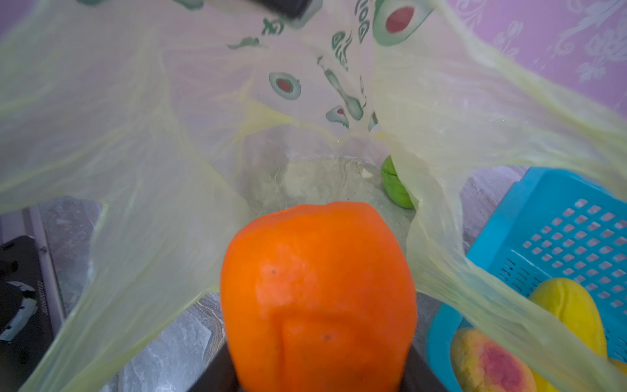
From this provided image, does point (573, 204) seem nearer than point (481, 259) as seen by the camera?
No

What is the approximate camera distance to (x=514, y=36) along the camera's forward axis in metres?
0.408

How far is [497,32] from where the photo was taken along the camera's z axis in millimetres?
421

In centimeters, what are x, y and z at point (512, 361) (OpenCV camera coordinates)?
(15.2, 12.3, 16.9)

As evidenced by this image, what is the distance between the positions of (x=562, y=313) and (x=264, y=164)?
15.02 inches

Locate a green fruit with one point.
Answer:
(393,186)

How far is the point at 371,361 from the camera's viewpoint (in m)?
0.057

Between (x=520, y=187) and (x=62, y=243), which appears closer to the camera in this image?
(x=520, y=187)

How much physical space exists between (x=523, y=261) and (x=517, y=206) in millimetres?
129

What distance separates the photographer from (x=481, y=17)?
1.401 ft

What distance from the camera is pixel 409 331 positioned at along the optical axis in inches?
2.56

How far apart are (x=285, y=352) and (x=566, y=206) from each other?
32.9 centimetres

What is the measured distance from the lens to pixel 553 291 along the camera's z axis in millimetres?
213

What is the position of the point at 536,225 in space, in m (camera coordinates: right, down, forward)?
(0.258, 0.038, 0.257)

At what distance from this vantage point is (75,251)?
10.94 inches

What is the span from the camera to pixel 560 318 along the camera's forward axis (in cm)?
19.2

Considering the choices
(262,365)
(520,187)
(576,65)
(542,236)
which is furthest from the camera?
(576,65)

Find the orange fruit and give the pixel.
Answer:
(318, 288)

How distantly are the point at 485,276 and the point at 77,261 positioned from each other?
41.8cm
